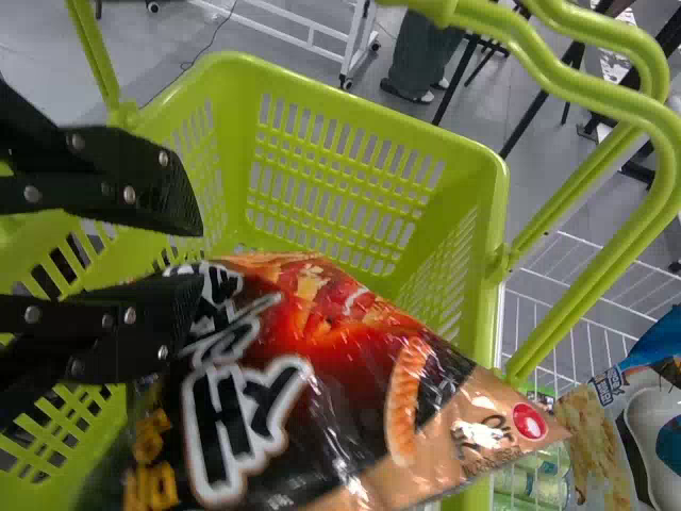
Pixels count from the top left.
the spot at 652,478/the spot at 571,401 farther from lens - The spot at 571,401
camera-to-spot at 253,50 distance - 192.4 centimetres
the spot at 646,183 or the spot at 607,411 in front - The spot at 607,411
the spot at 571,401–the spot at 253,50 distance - 196.3 centimetres
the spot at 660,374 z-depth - 36.4 centimetres
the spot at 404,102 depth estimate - 192.7 centimetres
